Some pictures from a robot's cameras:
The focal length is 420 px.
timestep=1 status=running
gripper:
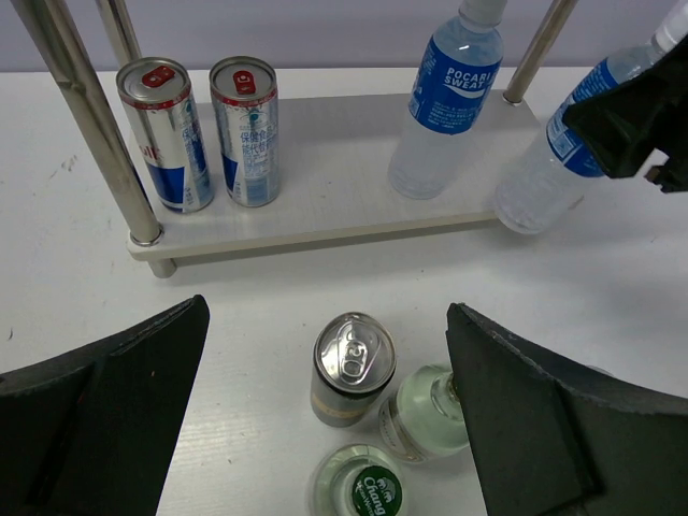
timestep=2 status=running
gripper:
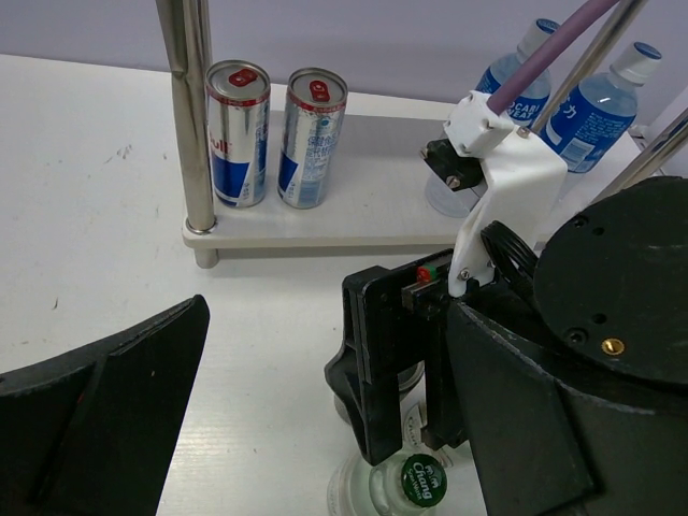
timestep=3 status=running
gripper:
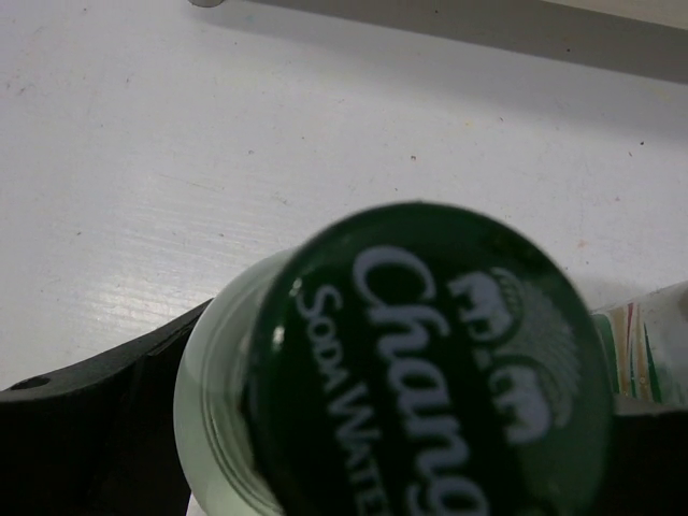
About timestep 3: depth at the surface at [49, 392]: 7 centimeters
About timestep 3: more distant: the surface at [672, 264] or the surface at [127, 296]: The surface at [672, 264]
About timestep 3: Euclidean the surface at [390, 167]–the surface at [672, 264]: 17 centimeters
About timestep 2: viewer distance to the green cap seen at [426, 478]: 23 centimeters
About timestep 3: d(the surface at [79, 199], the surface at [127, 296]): 5 centimeters
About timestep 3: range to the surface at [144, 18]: 24 centimeters
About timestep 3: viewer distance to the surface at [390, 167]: 23 centimeters
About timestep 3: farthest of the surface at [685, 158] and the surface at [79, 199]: The surface at [685, 158]
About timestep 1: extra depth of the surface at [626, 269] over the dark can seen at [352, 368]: 26 centimeters
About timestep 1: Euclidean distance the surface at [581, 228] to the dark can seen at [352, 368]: 43 centimeters
